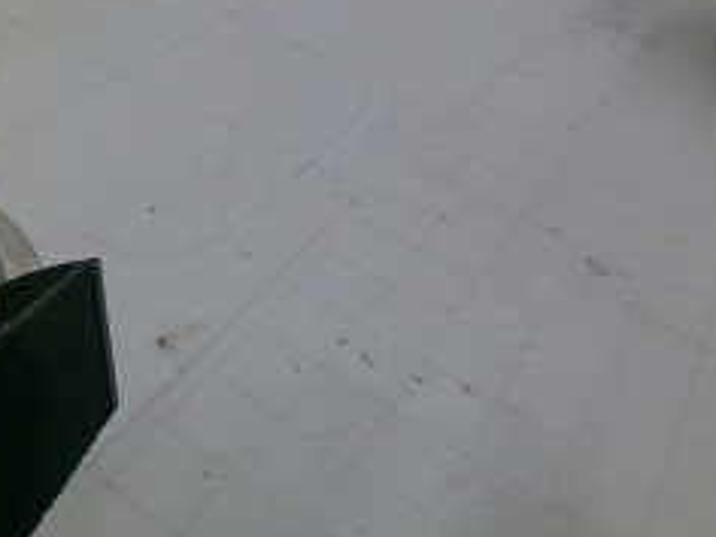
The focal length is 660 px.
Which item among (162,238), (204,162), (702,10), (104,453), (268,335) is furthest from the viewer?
(702,10)

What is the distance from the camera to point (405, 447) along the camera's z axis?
0.18 metres

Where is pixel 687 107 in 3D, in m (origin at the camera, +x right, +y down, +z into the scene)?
(0.158, -0.077, 0.313)

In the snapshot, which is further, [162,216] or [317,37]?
[317,37]

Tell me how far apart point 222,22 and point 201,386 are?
8.33 inches

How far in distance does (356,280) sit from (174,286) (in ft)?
0.19

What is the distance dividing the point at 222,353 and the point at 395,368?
0.05 m

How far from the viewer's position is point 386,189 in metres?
0.25

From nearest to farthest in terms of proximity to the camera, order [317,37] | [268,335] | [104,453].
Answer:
[104,453] < [268,335] < [317,37]

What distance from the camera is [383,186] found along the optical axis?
25.1 centimetres

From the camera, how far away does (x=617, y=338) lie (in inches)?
8.27

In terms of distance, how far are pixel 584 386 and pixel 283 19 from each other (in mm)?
237

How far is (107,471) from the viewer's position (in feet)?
0.54

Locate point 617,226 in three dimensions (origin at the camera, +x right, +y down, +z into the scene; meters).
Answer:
(0.098, -0.016, 0.248)

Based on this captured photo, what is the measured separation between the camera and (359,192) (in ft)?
0.81

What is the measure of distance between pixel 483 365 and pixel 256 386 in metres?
0.07

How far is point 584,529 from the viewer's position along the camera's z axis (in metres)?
0.17

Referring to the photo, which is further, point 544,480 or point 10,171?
point 10,171

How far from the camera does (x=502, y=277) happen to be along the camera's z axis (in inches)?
8.82

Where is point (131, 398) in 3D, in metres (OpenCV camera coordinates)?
(-0.061, 0.035, 0.179)

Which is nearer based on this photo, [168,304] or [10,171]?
[168,304]

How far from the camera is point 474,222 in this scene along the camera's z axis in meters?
0.24

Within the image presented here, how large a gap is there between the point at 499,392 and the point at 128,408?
0.10 metres
